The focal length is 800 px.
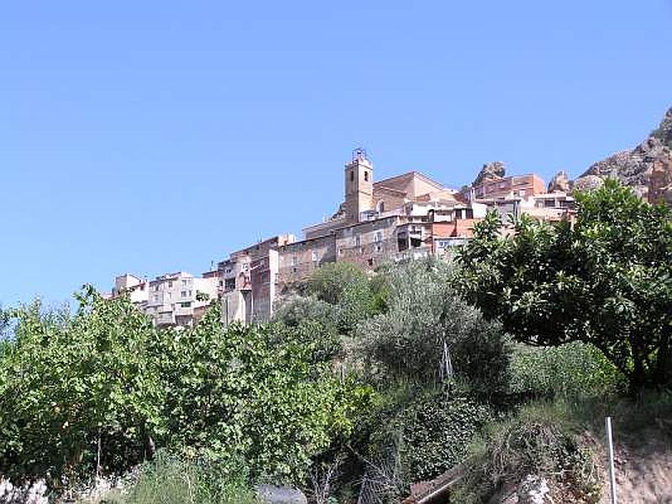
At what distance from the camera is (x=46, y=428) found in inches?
616

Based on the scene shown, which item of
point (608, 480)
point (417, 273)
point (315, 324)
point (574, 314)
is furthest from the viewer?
point (315, 324)

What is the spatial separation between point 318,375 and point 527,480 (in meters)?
10.8

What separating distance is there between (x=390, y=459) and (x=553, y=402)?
12.5 feet

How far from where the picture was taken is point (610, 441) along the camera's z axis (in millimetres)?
9102

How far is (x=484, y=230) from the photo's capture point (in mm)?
16422

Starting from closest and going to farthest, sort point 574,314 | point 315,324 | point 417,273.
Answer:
point 574,314 → point 417,273 → point 315,324

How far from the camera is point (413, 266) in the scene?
26.7 metres

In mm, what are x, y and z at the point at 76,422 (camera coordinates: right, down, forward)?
(-4995, 3268, 15312)

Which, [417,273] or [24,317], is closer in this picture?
[24,317]

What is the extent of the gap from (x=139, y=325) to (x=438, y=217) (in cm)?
6019

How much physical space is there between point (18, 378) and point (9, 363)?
2.23 ft

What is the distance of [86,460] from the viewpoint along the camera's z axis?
666 inches

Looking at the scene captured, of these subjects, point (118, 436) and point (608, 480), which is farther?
point (118, 436)

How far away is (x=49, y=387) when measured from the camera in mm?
14906

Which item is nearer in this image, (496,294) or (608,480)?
(608,480)

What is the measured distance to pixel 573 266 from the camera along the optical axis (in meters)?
15.1

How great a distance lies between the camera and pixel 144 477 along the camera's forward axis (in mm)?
12312

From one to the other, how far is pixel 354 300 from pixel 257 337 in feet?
120

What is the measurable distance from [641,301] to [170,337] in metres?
8.88

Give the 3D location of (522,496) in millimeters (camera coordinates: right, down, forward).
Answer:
(2851, 3735, 12156)

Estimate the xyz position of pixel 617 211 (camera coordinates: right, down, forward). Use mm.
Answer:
(5323, -770, 15055)

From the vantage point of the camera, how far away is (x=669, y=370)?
15.0 m
